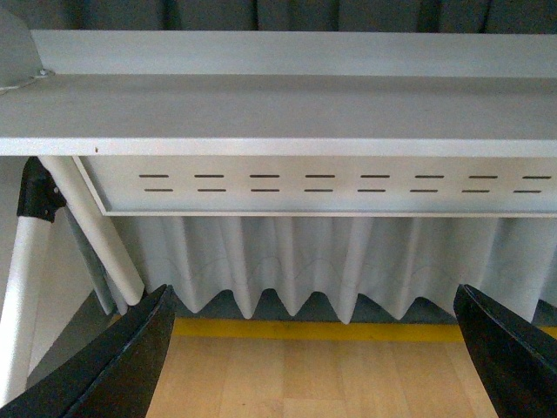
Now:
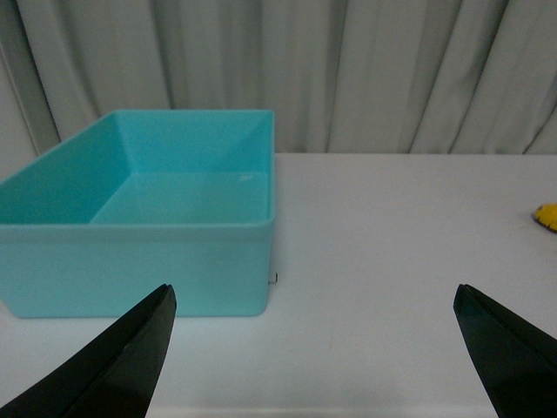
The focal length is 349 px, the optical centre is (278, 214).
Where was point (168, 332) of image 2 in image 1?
on the gripper
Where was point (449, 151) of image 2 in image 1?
hidden
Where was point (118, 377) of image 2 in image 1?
on the gripper
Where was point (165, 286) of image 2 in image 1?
on the gripper
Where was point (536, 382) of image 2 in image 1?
on the gripper
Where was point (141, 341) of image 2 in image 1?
on the gripper
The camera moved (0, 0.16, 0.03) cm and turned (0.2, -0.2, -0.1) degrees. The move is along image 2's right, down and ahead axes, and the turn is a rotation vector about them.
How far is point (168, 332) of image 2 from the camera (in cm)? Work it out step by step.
Same point in image 1: it moves with the camera, so can't triangulate
Depth ≈ 9.6 cm
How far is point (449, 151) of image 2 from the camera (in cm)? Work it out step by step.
Same point in image 1: hidden, so can't triangulate
Depth ≈ 64.1 cm
